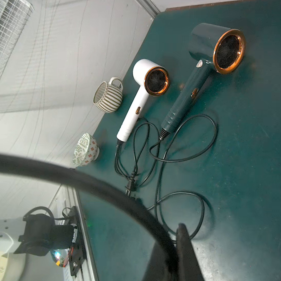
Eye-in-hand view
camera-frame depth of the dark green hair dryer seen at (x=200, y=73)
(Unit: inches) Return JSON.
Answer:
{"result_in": 14.1}
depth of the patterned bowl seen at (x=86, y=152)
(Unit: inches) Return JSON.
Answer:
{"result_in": 25.3}
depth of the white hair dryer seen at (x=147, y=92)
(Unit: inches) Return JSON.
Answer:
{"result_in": 20.3}
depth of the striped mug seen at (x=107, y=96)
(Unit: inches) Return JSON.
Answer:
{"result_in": 25.9}
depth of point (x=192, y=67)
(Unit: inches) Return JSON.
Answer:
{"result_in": 17.6}
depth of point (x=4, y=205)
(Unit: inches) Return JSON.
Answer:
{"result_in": 32.8}
